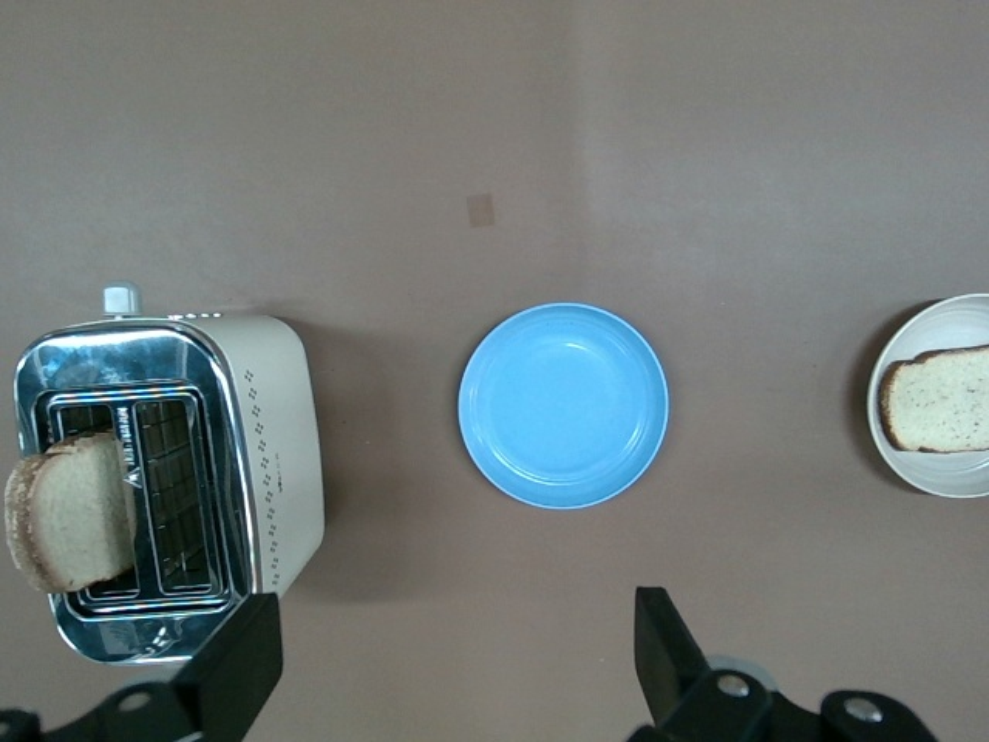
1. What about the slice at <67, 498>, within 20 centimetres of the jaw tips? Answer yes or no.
No
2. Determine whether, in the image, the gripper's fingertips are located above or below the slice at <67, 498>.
Below
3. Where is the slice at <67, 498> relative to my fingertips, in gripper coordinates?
Left 27.4 centimetres, then down 3.7 centimetres, then forward 22.2 centimetres
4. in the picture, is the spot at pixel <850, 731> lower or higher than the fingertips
Lower
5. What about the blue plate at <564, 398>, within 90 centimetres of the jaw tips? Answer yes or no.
Yes
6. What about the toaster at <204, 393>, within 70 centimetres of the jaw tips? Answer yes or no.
Yes
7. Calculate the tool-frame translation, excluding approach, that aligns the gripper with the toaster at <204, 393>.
Left 19.0 centimetres, then up 3.0 centimetres
